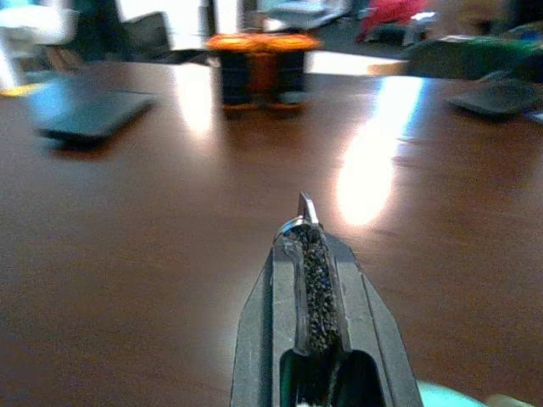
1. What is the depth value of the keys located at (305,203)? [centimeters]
The keys located at (305,203) sits about 12.9 centimeters away.
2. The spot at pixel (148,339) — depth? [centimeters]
Estimated at 18.2 centimeters.
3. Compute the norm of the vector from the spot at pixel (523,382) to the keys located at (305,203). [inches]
That's roughly 5.6 inches.
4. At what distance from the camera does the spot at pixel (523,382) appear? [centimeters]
I'd say 16.6 centimeters.
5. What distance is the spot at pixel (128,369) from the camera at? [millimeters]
Roughly 169 millimeters.
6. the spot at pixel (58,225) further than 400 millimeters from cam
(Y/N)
N
